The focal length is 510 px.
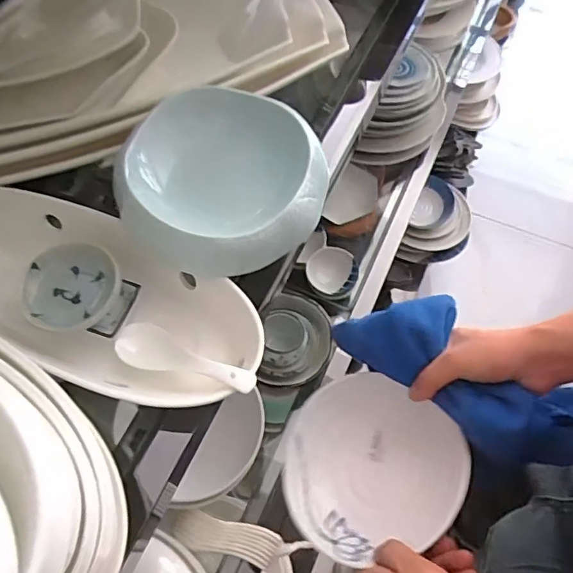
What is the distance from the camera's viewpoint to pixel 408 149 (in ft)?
3.318

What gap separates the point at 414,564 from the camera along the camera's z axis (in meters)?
0.409

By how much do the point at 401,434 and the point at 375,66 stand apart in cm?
58.7

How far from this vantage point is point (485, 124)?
1.777 m

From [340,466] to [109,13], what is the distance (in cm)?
51.6

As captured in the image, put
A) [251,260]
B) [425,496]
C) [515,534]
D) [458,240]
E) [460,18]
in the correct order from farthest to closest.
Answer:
1. [458,240]
2. [460,18]
3. [515,534]
4. [425,496]
5. [251,260]

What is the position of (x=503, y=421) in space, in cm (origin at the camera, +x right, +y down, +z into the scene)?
(18.9, 11.8, 44.6)

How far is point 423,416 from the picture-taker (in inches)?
21.12

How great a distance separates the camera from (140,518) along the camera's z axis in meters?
0.433

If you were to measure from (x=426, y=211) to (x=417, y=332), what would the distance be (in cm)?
99.3

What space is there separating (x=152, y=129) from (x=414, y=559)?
1.383ft

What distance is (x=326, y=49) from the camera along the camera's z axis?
23.05 inches

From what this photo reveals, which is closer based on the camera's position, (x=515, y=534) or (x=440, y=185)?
(x=515, y=534)

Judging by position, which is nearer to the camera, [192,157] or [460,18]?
[192,157]

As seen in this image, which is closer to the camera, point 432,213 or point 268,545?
point 268,545

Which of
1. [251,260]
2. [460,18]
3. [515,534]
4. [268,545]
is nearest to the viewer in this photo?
[251,260]

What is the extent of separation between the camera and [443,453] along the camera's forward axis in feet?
1.729

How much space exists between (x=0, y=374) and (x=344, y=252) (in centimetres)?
61.4

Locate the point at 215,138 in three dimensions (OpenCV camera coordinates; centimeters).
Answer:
(-6.4, -13.3, 46.2)

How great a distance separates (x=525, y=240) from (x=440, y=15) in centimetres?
88.7

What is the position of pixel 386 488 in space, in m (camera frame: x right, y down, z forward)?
(0.102, 0.207, 0.523)

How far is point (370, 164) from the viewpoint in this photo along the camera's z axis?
100.6cm

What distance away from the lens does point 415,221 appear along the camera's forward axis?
1.392 metres
